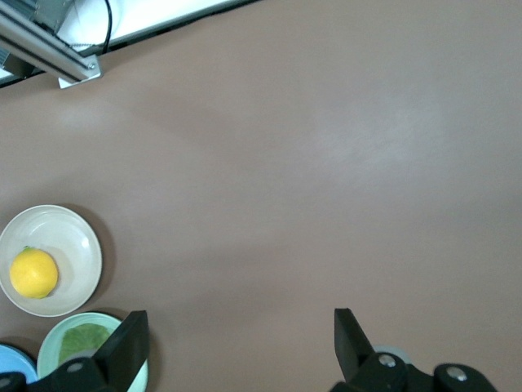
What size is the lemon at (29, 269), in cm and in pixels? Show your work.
Real span ~ 8.2 cm
Endpoints: (16, 256), (50, 291)
Span in pixels = sqrt((50 - 16)**2 + (291 - 256)**2) = 49 px
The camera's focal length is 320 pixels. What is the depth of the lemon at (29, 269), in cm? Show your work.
Distance = focal length * real span / span in pixels = 320 * 8.2 / 49 = 53.6 cm
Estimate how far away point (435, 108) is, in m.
0.52
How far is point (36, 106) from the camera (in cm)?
57.5
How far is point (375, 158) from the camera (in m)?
0.53
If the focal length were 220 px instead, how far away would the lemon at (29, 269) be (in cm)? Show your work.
Distance = focal length * real span / span in pixels = 220 * 8.2 / 49 = 36.8 cm
